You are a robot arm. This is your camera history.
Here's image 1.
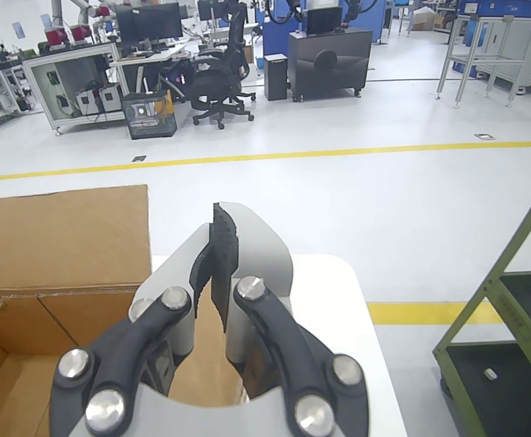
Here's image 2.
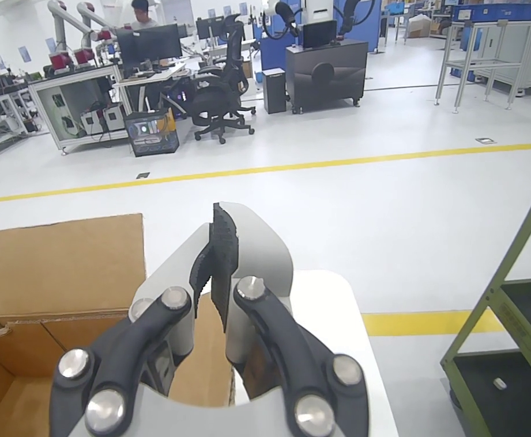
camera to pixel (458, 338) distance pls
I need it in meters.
0.83
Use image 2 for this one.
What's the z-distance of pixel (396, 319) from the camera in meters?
1.15
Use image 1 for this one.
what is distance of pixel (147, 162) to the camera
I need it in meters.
2.29
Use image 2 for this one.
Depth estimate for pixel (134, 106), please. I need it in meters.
2.90
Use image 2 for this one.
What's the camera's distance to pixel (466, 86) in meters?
3.69
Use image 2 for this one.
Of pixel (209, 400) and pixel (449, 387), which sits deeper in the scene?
pixel (449, 387)
